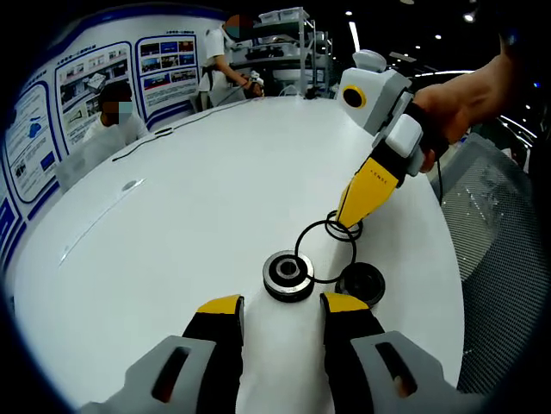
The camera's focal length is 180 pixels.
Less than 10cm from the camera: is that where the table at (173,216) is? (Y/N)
N

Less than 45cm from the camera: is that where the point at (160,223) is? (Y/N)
Y

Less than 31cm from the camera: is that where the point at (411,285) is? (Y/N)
Y

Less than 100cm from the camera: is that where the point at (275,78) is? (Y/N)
N

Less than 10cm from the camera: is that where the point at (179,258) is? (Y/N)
N

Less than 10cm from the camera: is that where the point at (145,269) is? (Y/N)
N

